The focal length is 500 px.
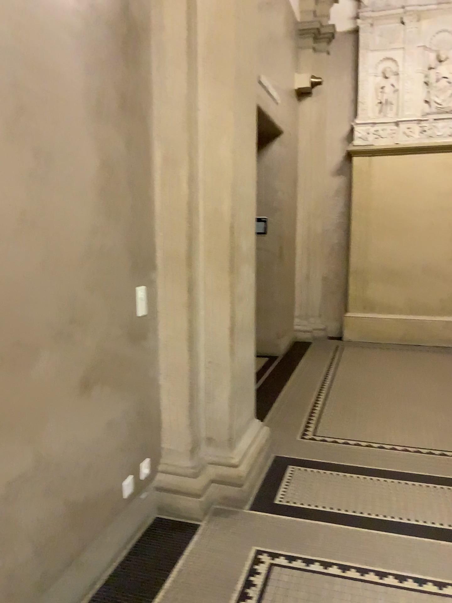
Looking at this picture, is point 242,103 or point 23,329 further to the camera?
point 242,103

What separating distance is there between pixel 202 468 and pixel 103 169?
166 cm

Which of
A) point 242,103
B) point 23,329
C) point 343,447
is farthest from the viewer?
point 343,447

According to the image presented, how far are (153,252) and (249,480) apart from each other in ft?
4.57

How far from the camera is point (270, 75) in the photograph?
3.97 m

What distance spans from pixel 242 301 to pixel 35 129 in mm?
1619

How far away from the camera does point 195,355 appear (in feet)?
9.12

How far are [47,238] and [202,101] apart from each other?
130 centimetres

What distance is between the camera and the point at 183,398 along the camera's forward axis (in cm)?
272

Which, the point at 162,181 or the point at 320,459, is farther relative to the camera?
the point at 320,459

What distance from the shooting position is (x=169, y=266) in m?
2.59

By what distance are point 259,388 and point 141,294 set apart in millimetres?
2521

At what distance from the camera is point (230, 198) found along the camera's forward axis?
2.75 metres

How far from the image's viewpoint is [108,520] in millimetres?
2254

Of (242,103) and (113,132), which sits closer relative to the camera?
(113,132)

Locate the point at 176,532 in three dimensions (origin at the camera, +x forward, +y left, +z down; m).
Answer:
(2.52, 0.25, 1.17)

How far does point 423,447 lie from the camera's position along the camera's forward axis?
11.4ft

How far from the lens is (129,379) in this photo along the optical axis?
2.39m

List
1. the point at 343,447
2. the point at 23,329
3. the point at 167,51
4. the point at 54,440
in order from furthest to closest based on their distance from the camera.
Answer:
the point at 343,447 > the point at 167,51 > the point at 54,440 > the point at 23,329

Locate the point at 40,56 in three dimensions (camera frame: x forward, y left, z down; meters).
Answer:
(1.69, 0.63, -0.82)

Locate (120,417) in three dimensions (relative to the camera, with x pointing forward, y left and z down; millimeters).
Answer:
(2316, 493, 540)

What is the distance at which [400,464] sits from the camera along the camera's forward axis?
3.25 metres

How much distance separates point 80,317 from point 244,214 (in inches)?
51.8
